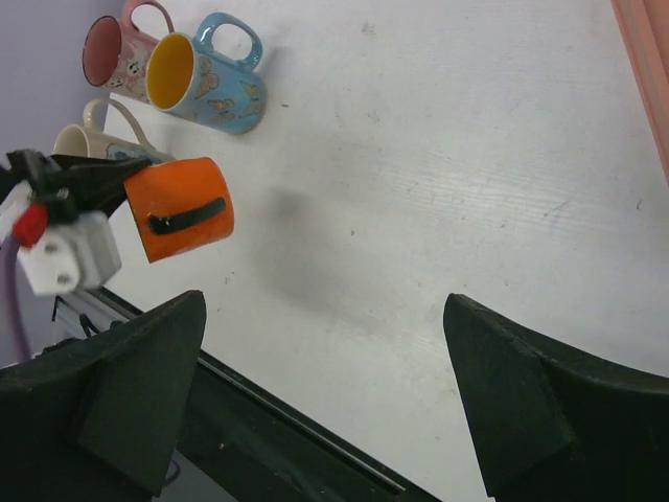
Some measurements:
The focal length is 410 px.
Q1. tcp to the blue mug along the approach axis, how far
In cm, please. Number only.
A1. 33.7

Q2. how far forward along the gripper's axis is the pink tray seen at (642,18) relative to the finger tips
In cm, please. Number only.
A2. 25.5

Q3. Is the blue mug positioned to the left or right of the gripper in this frame?
A3. left

Q4. How much do the fingers need to go left or right to get in line with the pink tray (cm)?
A4. right: 24.0

